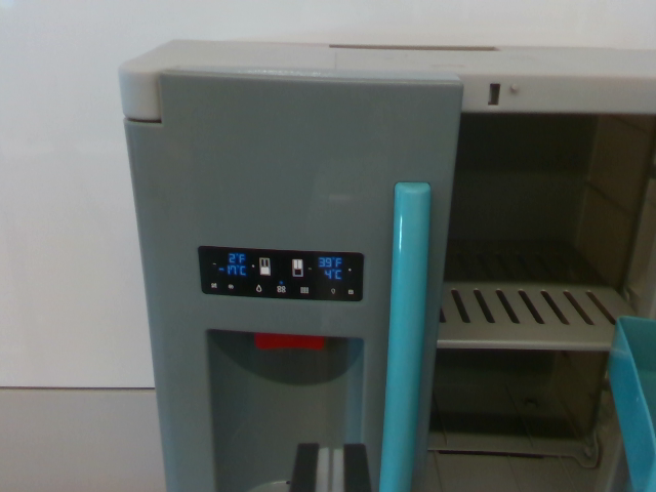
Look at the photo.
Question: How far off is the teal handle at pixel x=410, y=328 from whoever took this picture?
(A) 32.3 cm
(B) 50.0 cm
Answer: (A) 32.3 cm

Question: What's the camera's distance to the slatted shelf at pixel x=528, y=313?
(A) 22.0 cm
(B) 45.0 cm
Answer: (B) 45.0 cm

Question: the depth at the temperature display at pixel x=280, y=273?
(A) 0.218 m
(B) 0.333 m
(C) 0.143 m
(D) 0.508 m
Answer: (B) 0.333 m

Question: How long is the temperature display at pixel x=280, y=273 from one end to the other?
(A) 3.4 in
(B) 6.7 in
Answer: (A) 3.4 in

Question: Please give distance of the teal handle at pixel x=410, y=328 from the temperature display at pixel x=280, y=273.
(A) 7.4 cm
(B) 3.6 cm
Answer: (A) 7.4 cm

